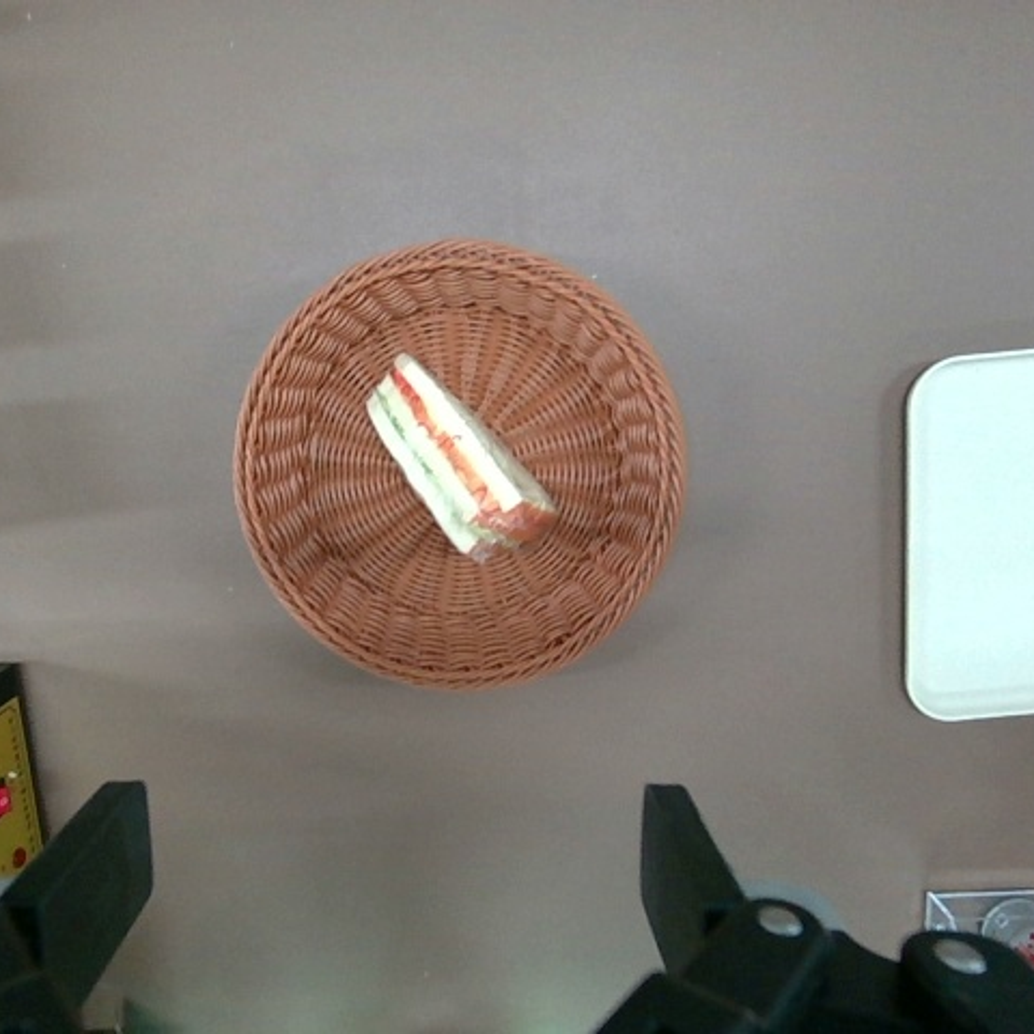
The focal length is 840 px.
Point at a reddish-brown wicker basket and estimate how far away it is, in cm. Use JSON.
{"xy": [513, 332], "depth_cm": 56.3}
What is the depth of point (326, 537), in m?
0.595
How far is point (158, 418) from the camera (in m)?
0.598
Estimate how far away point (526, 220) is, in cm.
56.3
